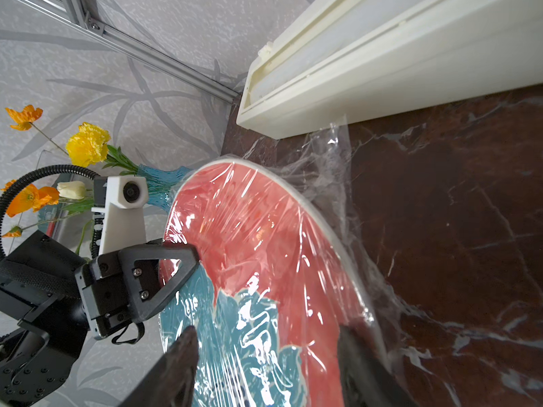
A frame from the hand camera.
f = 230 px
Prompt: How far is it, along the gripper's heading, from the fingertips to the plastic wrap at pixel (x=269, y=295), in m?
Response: 0.032 m

